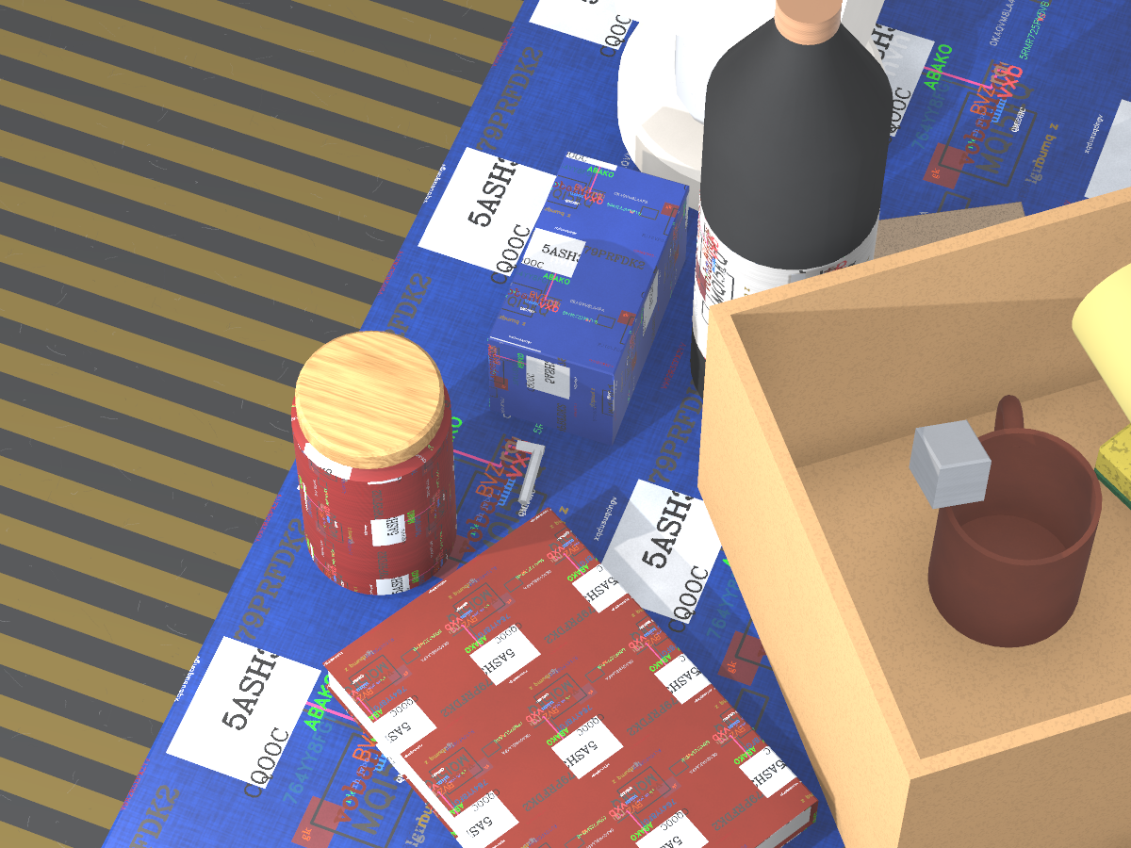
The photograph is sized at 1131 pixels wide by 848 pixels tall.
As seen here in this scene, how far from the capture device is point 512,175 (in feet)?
6.44

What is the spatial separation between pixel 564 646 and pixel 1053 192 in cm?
39.2

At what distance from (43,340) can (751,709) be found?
1.02 meters

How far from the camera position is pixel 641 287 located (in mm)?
1841

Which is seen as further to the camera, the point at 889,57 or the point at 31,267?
the point at 31,267

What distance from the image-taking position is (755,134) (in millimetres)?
1674

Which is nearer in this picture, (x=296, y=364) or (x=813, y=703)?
(x=813, y=703)

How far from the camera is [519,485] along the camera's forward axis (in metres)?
1.86

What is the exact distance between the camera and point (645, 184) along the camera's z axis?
187.4 cm

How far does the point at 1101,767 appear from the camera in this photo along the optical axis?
5.415 ft

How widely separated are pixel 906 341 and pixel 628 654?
20.6 cm

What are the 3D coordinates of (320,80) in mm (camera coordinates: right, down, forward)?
(-188, -264, 2796)

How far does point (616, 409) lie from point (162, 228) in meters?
0.94

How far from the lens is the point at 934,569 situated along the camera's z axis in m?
1.81

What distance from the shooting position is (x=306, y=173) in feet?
9.03

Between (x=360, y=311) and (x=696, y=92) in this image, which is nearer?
(x=696, y=92)

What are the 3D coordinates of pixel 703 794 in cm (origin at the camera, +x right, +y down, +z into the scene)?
(6.6, 17.8, 174.4)

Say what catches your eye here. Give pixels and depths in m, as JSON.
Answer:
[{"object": "book", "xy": [560, 712], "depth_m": 1.767}, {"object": "block", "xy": [949, 464], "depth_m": 1.724}]
